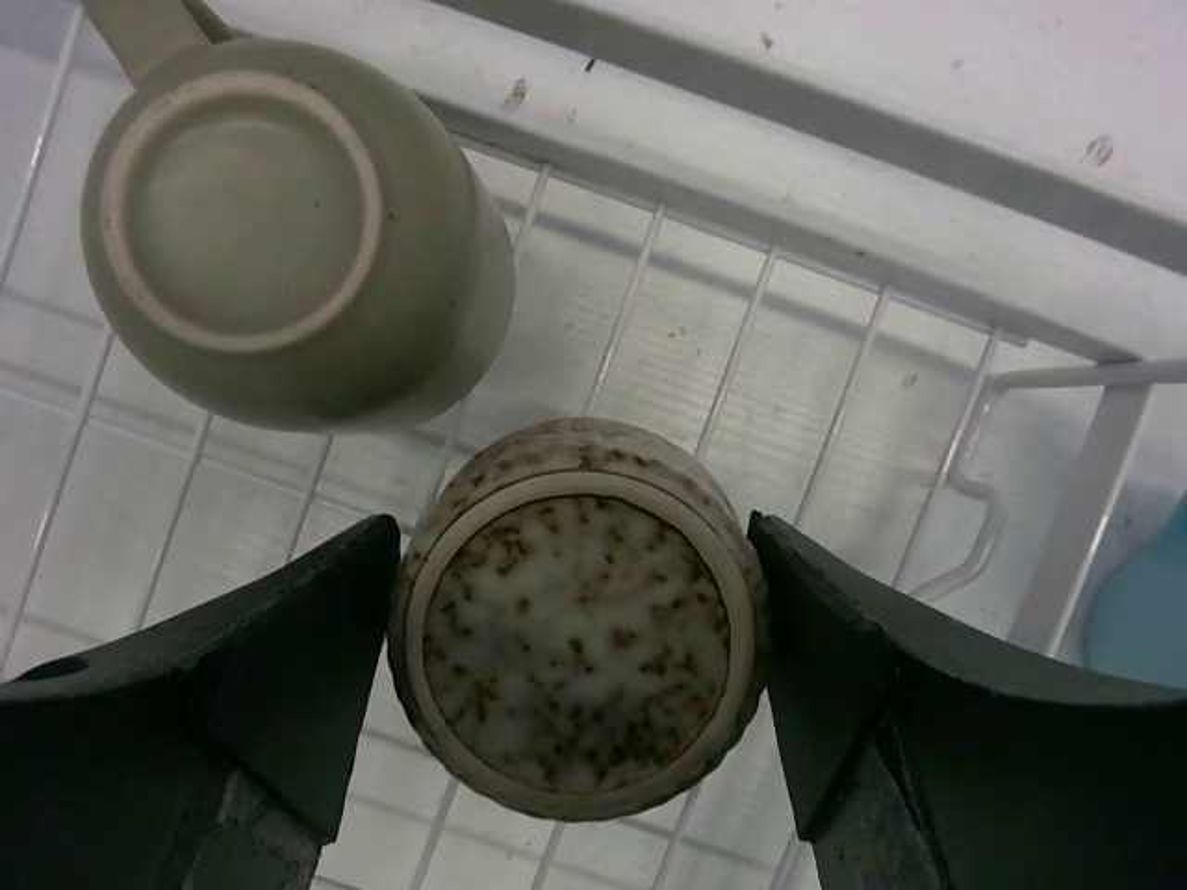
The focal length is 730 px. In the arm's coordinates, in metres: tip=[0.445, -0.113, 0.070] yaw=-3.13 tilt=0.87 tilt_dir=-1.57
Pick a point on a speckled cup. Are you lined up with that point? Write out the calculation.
Speckled cup: at (579, 648)
Going straight down, the gripper lands at: (565, 570)
Error right in the picture ≈ 0.003 m
Error up in the picture ≈ -0.006 m
Picture right, in the arm's axes = (cos(yaw), sin(yaw)) = (cos(-3.13), sin(-3.13)) = (-1.000, -0.012)
Picture up, in the arm's axes = (-sin(yaw), cos(yaw)) = (0.012, -1.000)
Move = error right × picture right + error up × picture up = 0.003 × (-1.000, -0.012) + (-0.006) × (0.012, -1.000) = (-0.003, 0.006) m
New position = tip + move = (0.445, -0.113) + (-0.003, 0.006) = (0.442, -0.107) m
Distance to move = √((-0.003)² + 0.006²) = 0.007 m
Lined up (within 0.02 m)? 0.007 < 0.02, so yes
